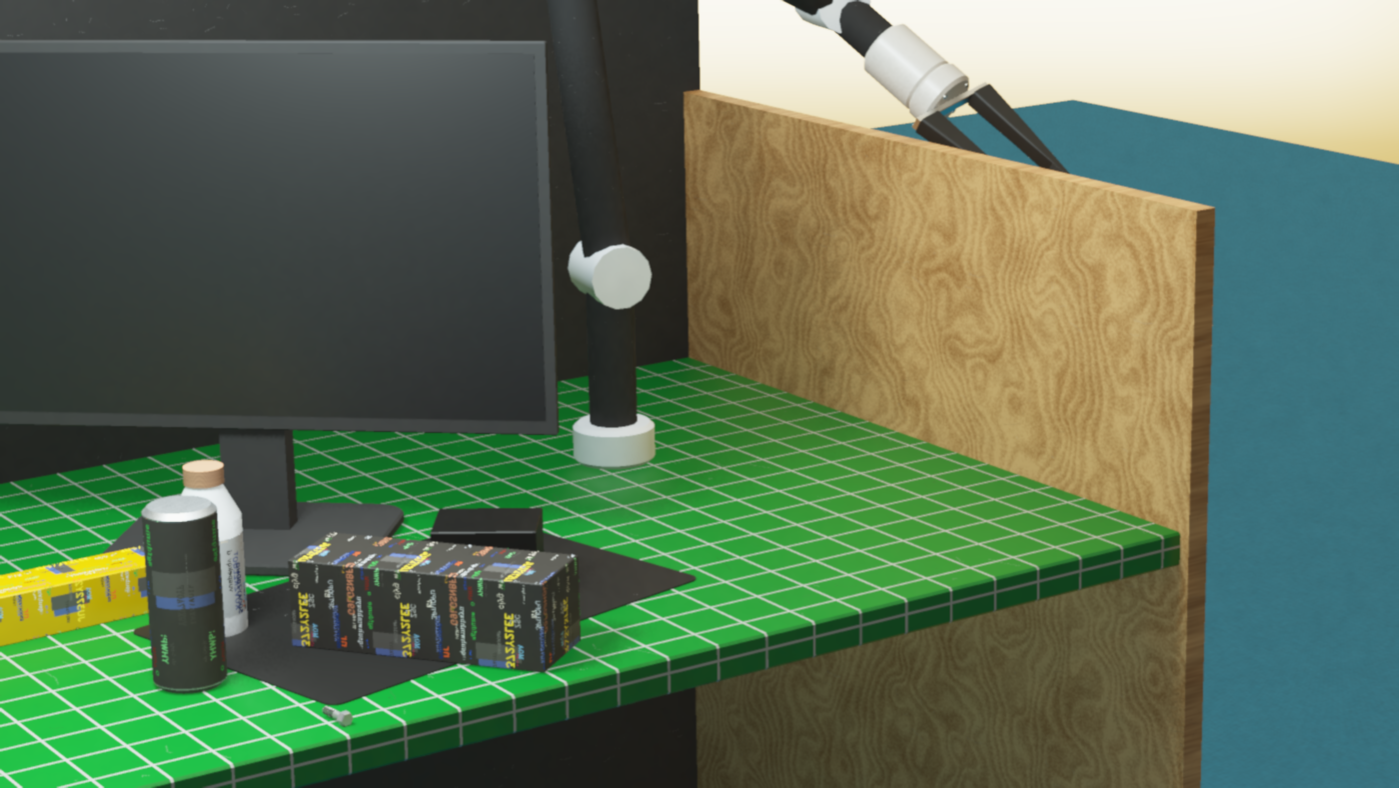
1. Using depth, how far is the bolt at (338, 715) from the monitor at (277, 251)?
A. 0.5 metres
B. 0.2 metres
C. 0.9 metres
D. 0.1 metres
A.
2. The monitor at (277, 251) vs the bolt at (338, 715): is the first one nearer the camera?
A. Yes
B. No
B.
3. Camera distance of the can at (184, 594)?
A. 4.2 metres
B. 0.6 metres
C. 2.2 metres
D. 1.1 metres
C.
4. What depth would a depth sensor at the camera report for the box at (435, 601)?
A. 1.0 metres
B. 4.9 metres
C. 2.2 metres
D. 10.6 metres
C.
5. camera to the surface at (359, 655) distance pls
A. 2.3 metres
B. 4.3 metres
A.
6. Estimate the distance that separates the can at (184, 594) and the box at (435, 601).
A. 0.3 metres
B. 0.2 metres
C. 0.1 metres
B.
